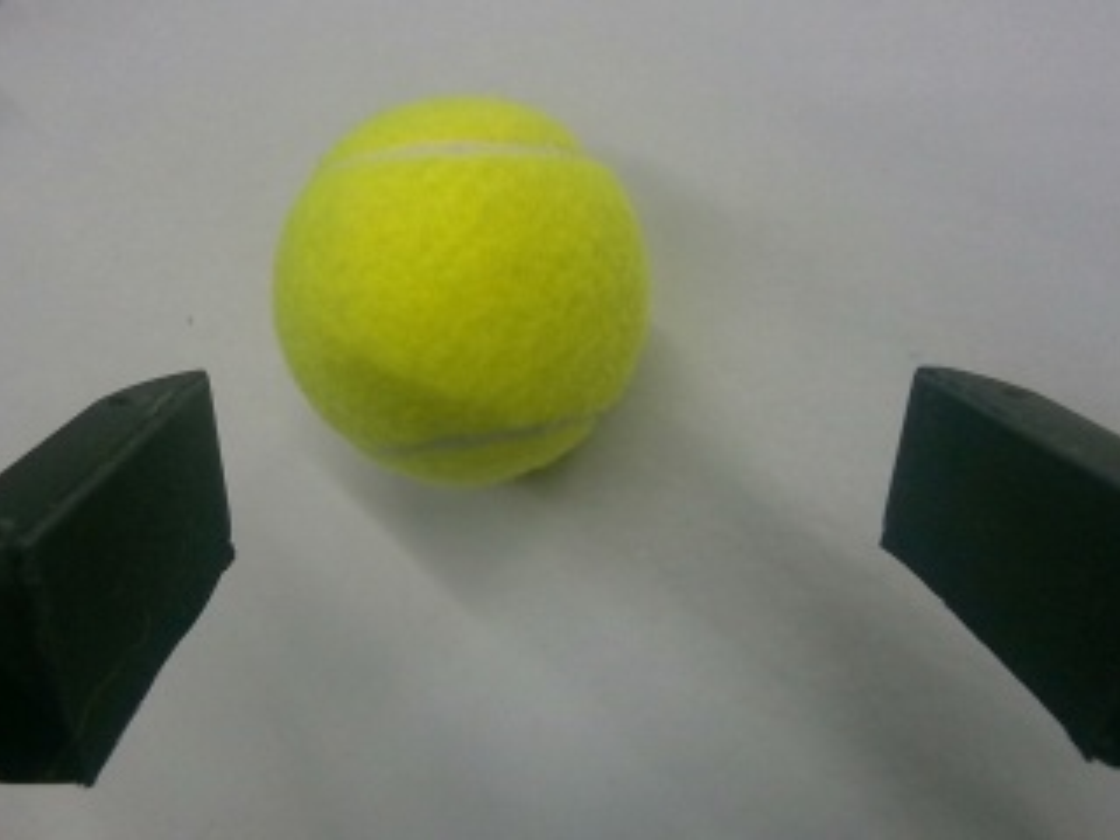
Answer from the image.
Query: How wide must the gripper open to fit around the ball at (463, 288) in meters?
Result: 0.059 m.
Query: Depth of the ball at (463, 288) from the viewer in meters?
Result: 0.105 m.
